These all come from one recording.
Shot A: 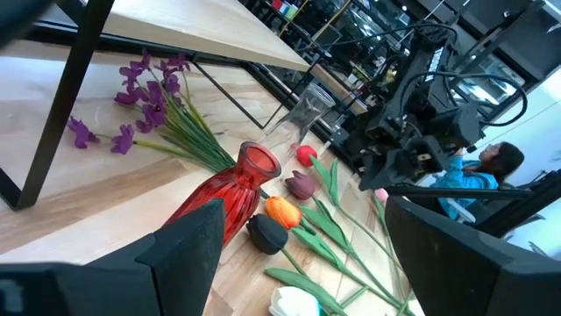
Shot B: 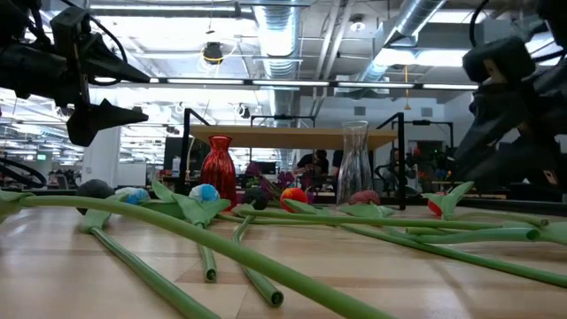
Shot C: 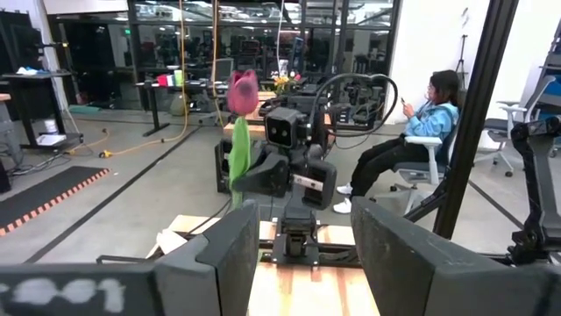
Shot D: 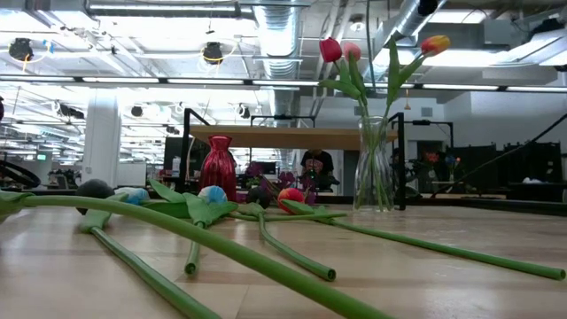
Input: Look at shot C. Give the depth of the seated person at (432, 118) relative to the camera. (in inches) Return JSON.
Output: {"value_in": 85.4}
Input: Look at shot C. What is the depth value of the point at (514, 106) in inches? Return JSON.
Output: {"value_in": 133.3}
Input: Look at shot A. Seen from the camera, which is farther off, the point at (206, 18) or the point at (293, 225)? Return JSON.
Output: {"value": "point at (293, 225)"}
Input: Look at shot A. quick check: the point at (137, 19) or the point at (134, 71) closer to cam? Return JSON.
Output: {"value": "point at (137, 19)"}
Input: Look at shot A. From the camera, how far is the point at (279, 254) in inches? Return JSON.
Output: {"value_in": 12.6}
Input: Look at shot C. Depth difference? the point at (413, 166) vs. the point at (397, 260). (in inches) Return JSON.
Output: {"value_in": 89.8}
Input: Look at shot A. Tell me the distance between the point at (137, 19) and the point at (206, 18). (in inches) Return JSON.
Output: {"value_in": 4.6}
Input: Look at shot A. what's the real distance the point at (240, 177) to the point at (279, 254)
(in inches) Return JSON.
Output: {"value_in": 5.5}
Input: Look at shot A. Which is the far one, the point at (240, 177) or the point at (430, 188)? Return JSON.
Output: {"value": "point at (430, 188)"}
